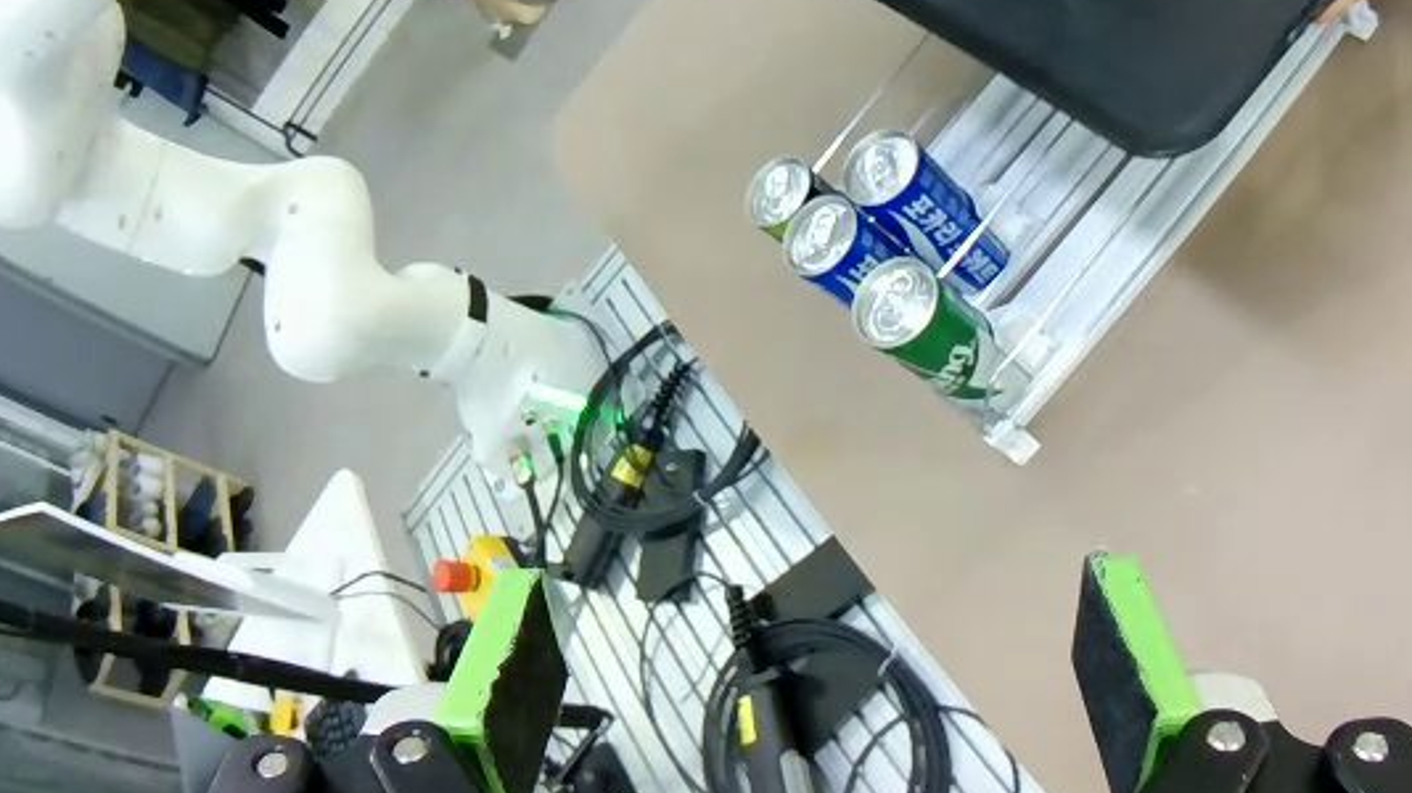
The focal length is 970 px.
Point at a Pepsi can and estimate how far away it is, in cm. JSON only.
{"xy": [831, 244], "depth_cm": 55.5}
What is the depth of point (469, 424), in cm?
98.2
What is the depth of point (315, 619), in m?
0.97
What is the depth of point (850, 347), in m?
0.70
